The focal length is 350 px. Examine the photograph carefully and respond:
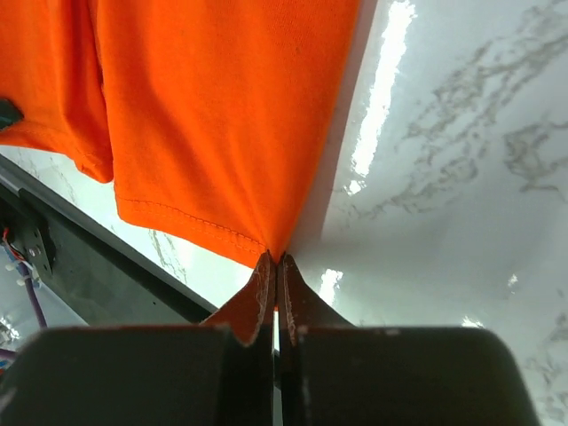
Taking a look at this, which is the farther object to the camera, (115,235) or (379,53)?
(115,235)

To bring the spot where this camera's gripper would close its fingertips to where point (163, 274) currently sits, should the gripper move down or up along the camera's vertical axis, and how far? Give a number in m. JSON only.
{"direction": "down", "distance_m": 0.020}

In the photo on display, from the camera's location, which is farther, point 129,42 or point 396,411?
point 129,42

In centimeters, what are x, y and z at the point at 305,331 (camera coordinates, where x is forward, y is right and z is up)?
(3.5, 0.2, -1.2)

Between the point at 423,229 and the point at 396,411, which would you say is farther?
the point at 423,229

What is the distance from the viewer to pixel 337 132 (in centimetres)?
11.9

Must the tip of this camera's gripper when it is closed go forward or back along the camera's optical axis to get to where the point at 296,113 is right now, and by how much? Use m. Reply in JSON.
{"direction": "back", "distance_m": 0.035}

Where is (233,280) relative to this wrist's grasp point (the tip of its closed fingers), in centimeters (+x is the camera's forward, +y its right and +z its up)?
(3.8, -2.4, -1.5)

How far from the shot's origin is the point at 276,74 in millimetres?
111

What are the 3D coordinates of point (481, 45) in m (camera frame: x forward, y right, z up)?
(0.087, 0.050, 0.042)

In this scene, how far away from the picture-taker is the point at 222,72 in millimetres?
122

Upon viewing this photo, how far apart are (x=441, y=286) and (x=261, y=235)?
0.232 ft

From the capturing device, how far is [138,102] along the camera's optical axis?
148 millimetres

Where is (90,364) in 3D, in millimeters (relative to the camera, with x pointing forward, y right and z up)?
(32, -18, -14)

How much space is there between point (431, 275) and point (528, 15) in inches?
3.07

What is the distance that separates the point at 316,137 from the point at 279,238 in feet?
0.141

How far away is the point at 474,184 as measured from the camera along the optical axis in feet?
0.328

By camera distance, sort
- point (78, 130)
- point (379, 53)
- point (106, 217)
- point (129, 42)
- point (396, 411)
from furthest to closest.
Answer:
point (106, 217), point (78, 130), point (129, 42), point (379, 53), point (396, 411)

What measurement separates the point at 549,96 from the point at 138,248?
22.7 cm

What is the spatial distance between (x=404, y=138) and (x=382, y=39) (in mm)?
29

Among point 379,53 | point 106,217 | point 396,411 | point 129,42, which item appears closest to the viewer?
point 396,411

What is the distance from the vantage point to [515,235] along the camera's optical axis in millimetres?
99

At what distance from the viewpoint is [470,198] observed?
0.102m

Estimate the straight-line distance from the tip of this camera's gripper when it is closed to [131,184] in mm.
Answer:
81

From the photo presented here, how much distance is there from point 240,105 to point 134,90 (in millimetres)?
55

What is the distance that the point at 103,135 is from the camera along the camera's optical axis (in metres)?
0.183

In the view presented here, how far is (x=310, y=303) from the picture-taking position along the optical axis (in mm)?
91
